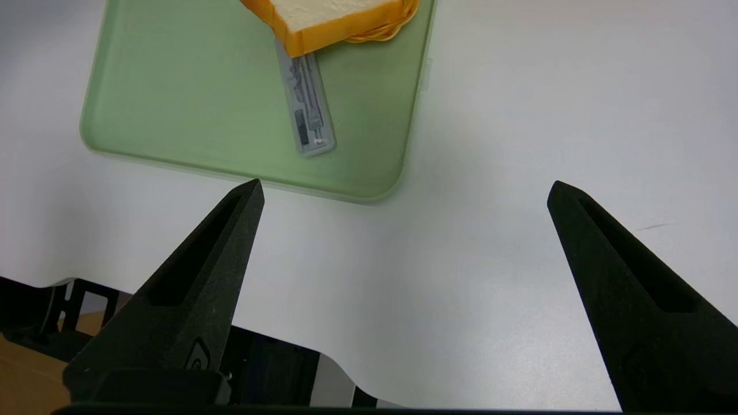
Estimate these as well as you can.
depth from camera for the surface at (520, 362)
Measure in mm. 299 millimeters
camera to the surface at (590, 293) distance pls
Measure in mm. 94 millimeters
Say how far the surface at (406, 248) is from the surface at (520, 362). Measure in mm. 129 millimeters
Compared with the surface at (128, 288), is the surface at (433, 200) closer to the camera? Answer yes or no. yes
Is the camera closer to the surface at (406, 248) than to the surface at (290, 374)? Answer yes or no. yes
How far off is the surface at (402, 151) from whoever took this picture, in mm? 339 millimeters
